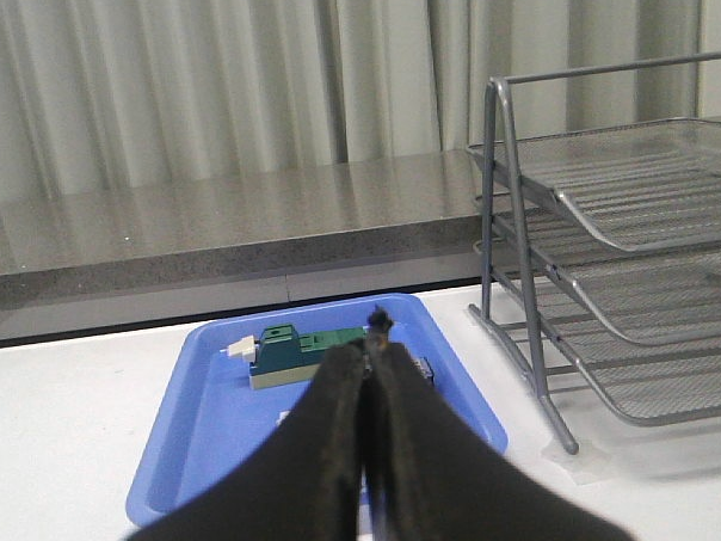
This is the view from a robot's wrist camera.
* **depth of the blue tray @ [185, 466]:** 0.5 m
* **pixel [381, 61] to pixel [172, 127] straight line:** 0.5 m
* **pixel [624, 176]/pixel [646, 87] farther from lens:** pixel [646, 87]
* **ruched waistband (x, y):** no ruched waistband in this image
